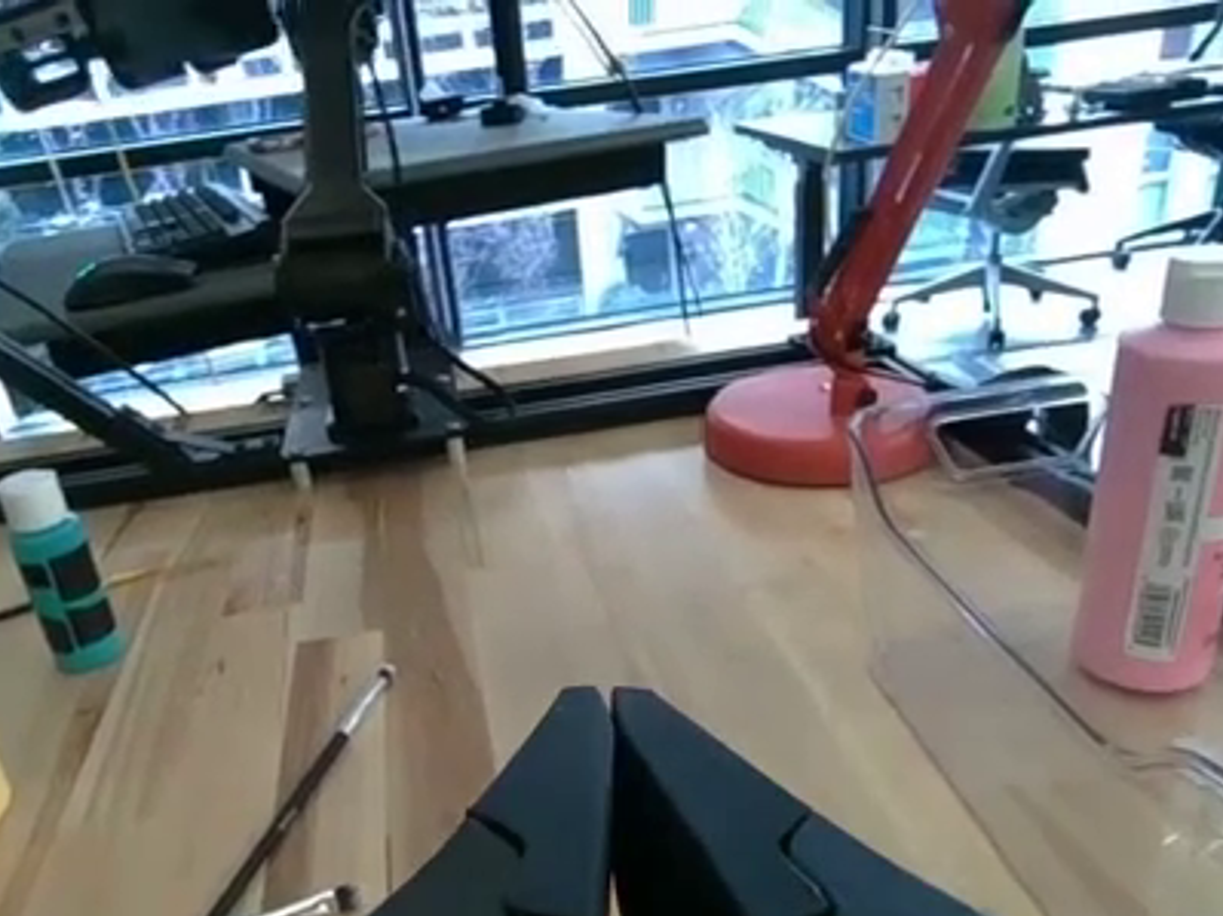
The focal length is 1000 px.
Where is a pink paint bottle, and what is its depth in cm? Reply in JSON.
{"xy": [1196, 378], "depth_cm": 33.0}
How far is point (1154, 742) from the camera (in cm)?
36.3
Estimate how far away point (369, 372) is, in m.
0.678
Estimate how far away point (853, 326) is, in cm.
58.3
